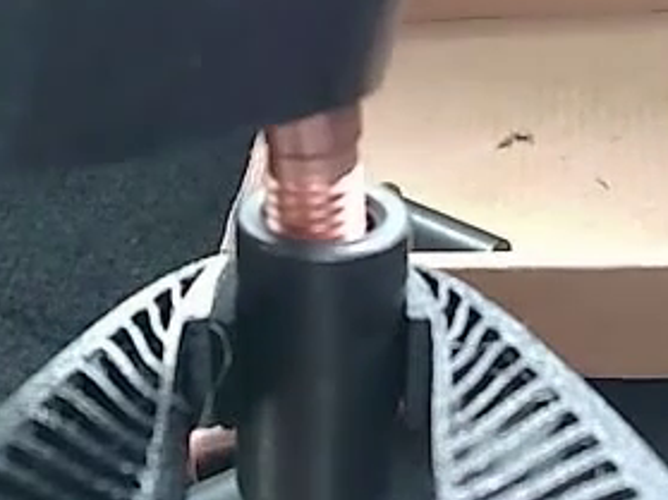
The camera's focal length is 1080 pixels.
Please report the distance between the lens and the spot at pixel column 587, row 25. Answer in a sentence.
The distance between the lens and the spot at pixel column 587, row 25 is 14 inches.
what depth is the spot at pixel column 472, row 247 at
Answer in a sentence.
In camera coordinates, the spot at pixel column 472, row 247 has a depth of 11 inches.
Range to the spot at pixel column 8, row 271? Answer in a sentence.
From the look of it, the spot at pixel column 8, row 271 is 13 inches from the camera.
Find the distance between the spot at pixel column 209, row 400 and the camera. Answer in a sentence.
The distance from the camera to the spot at pixel column 209, row 400 is 5 inches.
